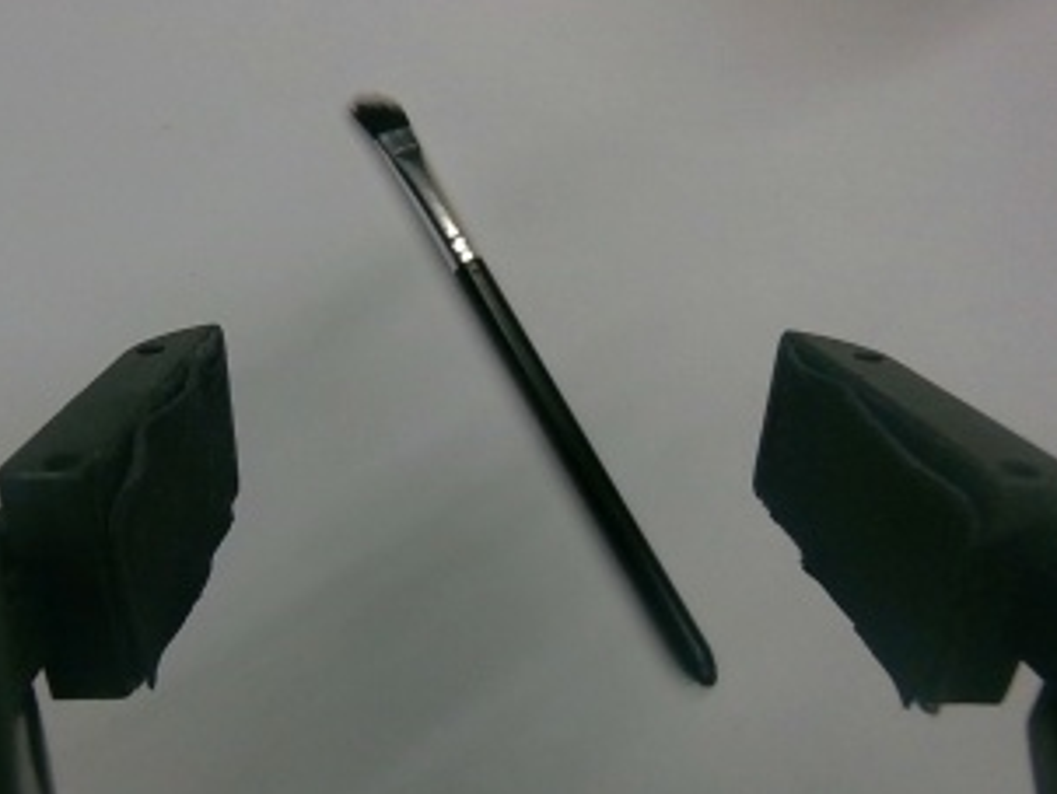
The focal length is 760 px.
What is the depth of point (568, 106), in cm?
18.7
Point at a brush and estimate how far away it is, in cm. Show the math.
Pixel: (526, 358)
Endpoints: (367, 96), (713, 680)
Apparent size = √((713 − 367)² + (680 − 96)²) = 679 px
Real size ≈ 15.3 cm
Distance from the camera = focal length × real size ÷ apparent size = 760 × 15.3 ÷ 679 = 17.1 cm
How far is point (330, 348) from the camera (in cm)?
16.7
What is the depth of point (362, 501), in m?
0.158
